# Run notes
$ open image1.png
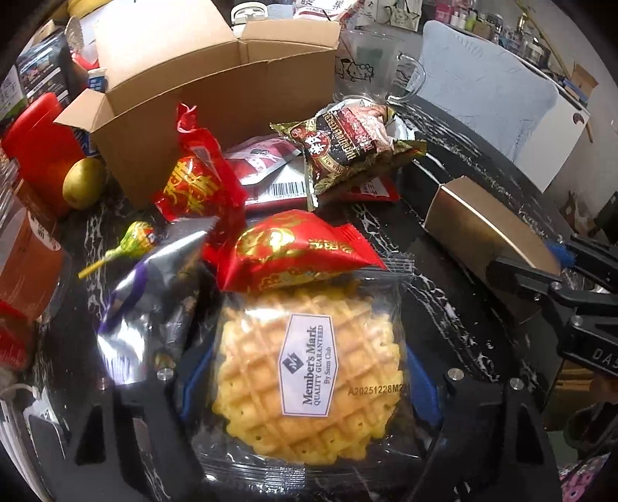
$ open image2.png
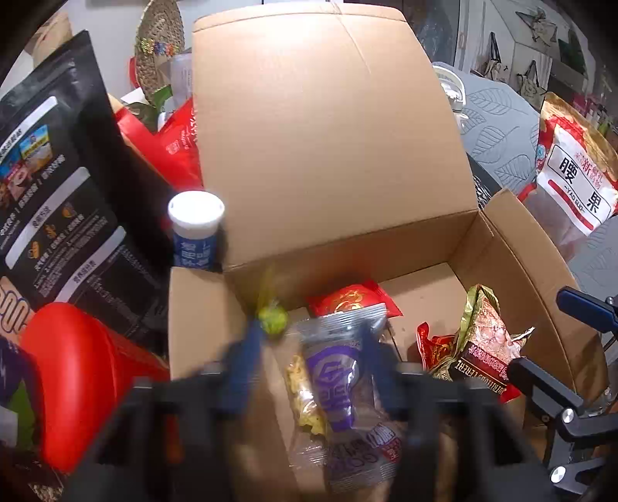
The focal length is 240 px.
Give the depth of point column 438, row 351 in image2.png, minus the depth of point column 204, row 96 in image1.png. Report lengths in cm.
2.2 centimetres
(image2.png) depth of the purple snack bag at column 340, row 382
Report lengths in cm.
~12.5 centimetres
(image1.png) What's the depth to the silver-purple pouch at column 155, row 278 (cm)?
~10.1 centimetres
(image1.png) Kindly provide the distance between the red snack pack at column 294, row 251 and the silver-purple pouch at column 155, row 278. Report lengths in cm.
~7.3 centimetres
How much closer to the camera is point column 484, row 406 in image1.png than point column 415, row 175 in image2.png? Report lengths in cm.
11.4 centimetres
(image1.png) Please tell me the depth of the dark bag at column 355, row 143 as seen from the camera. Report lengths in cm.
~13.4 centimetres
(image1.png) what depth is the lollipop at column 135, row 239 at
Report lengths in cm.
~13.5 centimetres
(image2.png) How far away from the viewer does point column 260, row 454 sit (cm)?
~9.6 centimetres
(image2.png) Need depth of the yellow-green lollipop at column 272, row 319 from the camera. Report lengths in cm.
~18.9 centimetres
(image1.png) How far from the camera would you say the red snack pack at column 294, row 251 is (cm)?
~8.9 centimetres
